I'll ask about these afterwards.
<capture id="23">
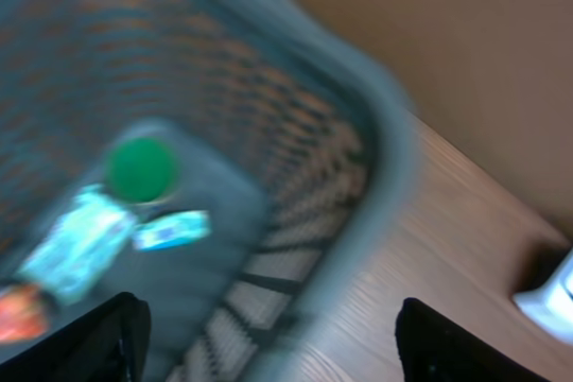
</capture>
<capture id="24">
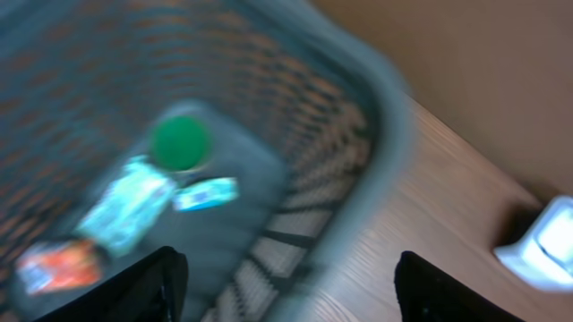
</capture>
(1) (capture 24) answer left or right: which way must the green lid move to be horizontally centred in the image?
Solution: Right.
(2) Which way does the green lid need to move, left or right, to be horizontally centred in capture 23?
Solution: Right.
